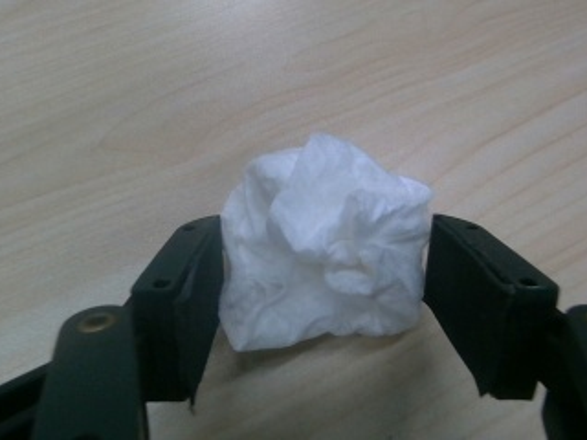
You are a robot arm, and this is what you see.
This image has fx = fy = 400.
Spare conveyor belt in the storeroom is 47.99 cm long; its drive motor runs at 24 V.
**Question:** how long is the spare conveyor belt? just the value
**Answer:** 47.99 cm

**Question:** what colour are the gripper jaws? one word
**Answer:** Black

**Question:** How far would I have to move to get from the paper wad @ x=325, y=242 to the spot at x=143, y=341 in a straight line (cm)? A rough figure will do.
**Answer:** approx. 4 cm

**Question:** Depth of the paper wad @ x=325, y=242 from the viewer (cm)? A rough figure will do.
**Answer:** approx. 8 cm

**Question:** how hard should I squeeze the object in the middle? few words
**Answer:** Lightly, it's soft and crushable.

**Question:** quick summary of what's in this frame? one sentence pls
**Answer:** A crumpled white tissue or paper wad sits between two black gripper fingers over a light wood-grain surface.

